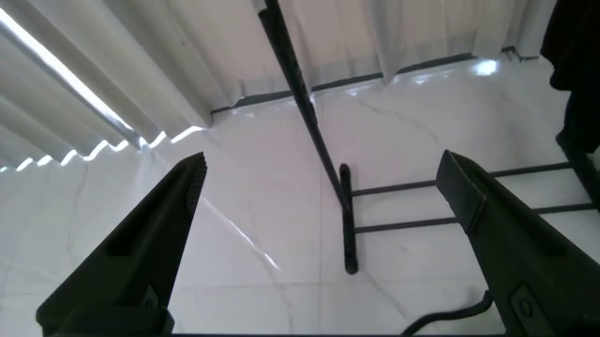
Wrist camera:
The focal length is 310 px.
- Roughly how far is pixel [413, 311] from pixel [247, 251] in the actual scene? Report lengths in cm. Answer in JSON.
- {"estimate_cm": 57.0}
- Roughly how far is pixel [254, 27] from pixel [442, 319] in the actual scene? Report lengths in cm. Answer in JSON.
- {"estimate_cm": 120.6}
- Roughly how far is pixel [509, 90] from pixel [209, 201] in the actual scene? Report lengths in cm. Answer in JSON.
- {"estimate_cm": 127.2}
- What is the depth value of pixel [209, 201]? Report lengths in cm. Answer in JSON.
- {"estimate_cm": 128.6}
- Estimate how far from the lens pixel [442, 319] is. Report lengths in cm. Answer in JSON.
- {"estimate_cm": 79.7}
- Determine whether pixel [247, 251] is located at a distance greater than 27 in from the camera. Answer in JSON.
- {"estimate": true}
